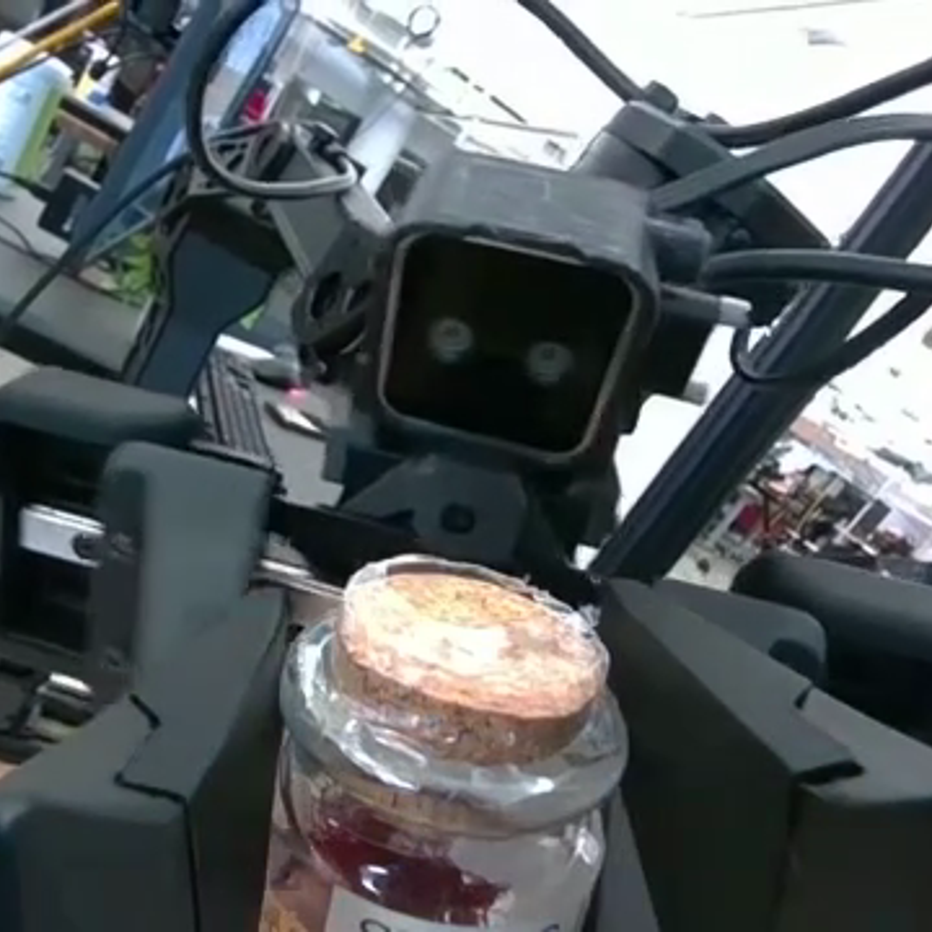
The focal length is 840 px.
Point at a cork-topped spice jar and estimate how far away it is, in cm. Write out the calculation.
Location: (459, 736)
Endpoints: (289, 739), (622, 765)
Apparent size = √((622 - 289)² + (765 - 739)²) = 334 px
Physical size ≈ 3.3 cm
Depth = focal length × physical size / apparent size = 840 × 3.3 / 334 = 8.3 cm
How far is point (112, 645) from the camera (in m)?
0.15
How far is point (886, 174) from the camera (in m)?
0.52
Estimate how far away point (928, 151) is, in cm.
50.8
